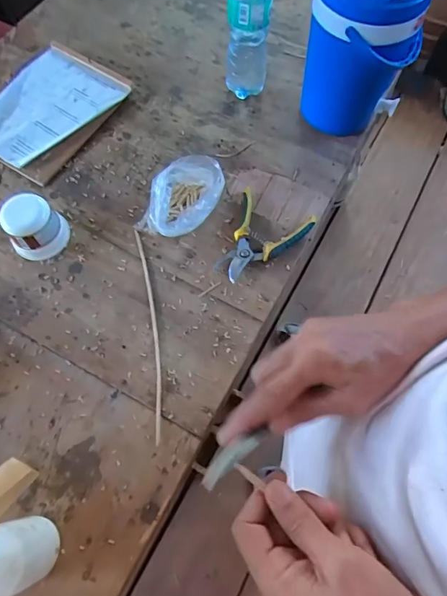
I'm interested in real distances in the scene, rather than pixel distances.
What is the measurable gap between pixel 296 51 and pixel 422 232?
0.982 m

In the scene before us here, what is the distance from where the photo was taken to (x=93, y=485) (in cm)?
57.4

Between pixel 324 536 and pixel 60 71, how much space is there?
92.2 centimetres

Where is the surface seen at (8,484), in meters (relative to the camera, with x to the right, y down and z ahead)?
(-0.267, 0.231, 0.522)

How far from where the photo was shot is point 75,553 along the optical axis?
542 millimetres

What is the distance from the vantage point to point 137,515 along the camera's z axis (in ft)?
1.817

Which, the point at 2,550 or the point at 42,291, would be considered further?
the point at 42,291

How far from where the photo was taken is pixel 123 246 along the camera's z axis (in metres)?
0.712

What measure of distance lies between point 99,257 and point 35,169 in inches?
8.91

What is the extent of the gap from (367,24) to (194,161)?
1.077 feet

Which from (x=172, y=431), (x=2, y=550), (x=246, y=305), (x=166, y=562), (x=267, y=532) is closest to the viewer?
(x=267, y=532)

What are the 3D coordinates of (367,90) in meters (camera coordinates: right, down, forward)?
(0.273, -0.393, 0.758)

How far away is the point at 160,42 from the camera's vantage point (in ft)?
2.903

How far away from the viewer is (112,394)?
61.7 cm

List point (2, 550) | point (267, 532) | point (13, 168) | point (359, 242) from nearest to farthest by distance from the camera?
point (267, 532), point (2, 550), point (13, 168), point (359, 242)

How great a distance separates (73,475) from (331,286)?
111.7 centimetres

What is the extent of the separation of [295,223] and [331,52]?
286 mm

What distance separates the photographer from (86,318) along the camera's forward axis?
0.660 metres

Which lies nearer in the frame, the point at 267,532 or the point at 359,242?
the point at 267,532

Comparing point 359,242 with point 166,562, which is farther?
point 359,242

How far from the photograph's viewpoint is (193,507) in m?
1.182

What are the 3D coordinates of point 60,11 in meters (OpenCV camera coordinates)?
(-0.369, -0.647, 0.910)

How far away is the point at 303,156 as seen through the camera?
779 millimetres
